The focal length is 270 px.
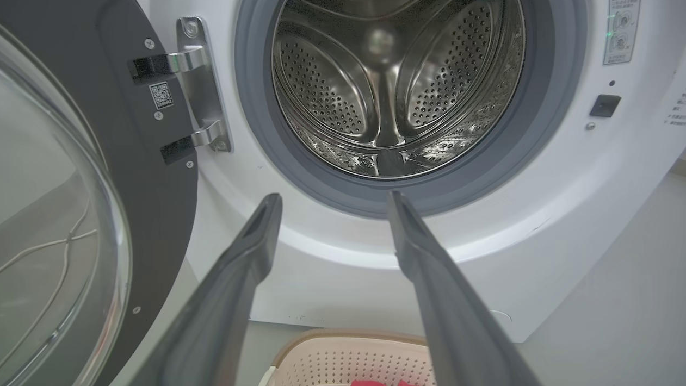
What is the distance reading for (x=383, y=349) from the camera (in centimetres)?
41.9

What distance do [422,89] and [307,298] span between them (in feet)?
1.740

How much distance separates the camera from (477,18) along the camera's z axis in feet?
1.827

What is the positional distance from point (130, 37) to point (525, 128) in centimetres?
37.4

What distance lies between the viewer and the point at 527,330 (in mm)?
486

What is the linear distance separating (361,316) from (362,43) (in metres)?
0.561

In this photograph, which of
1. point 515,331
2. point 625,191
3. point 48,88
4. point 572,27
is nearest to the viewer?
point 48,88

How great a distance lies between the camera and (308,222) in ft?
1.284

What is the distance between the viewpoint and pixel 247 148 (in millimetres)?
326

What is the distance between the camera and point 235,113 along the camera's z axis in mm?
301

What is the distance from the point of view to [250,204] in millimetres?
375

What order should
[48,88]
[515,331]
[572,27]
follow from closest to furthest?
[48,88]
[572,27]
[515,331]

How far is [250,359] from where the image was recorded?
0.509 m

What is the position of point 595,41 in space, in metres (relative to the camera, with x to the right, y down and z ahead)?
(0.227, -0.137, 0.228)

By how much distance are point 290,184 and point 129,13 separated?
22.7 centimetres

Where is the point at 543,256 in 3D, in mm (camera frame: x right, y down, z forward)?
(272, 87, 365)

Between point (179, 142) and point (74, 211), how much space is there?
10.1 centimetres

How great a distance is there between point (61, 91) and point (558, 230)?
19.66 inches

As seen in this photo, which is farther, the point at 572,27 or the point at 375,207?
the point at 375,207

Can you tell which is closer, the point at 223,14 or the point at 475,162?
the point at 223,14

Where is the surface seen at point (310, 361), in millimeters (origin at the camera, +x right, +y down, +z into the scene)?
(-52, 268, 431)

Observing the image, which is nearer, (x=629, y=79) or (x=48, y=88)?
(x=48, y=88)

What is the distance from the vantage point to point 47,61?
15.4 cm
